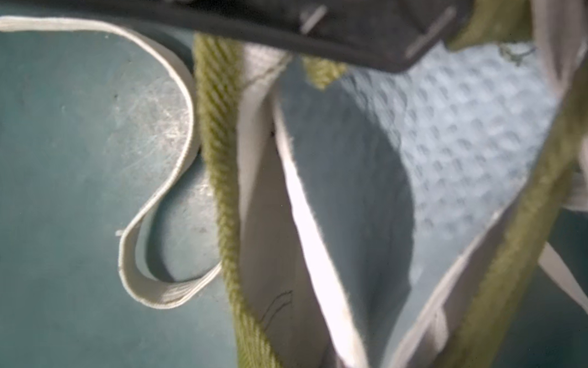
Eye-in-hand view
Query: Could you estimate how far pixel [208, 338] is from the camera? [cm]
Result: 18.1 centimeters.
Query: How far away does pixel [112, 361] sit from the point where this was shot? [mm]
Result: 196 millimeters.
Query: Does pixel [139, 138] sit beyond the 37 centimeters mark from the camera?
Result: Nope.
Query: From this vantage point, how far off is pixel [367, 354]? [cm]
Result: 7.6 centimeters.
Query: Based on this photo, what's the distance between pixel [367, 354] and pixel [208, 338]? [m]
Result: 0.120 meters.
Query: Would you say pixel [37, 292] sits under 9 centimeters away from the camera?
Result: Nope.
